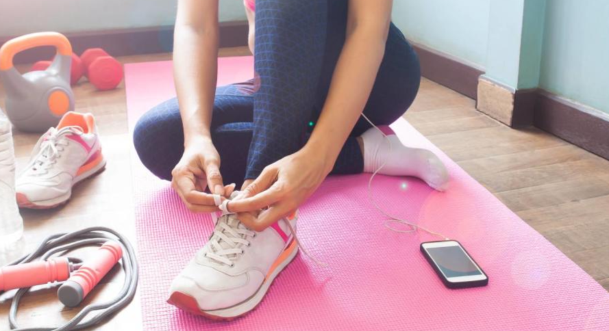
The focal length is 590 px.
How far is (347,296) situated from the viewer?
3.12ft

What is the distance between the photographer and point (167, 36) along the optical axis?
9.96 ft

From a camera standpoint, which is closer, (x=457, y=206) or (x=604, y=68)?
(x=457, y=206)

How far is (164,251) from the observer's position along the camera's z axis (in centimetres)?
107

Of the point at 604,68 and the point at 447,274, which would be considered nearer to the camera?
the point at 447,274

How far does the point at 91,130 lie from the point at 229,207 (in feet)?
2.42

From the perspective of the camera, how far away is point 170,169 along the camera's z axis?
1278 millimetres

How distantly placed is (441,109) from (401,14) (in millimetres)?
870

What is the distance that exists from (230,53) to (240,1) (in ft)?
1.05

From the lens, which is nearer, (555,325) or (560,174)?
(555,325)

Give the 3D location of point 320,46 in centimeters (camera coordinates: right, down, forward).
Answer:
(3, -21, 103)

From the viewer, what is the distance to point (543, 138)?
5.55 ft

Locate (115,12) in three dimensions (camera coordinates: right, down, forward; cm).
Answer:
(-93, -76, 294)

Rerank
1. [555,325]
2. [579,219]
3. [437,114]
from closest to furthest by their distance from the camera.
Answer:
[555,325] < [579,219] < [437,114]

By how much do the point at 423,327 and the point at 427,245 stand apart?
22 cm

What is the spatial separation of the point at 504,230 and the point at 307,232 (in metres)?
0.38

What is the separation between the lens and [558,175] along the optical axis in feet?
4.70

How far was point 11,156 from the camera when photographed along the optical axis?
3.88 ft

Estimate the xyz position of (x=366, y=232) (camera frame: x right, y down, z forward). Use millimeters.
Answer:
(120, 129, 1143)

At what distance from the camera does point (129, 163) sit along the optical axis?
1537mm

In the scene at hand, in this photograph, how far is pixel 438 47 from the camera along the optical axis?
7.90 feet

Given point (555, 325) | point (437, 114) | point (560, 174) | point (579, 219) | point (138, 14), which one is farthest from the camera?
point (138, 14)

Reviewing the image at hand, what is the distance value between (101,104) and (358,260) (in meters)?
1.40
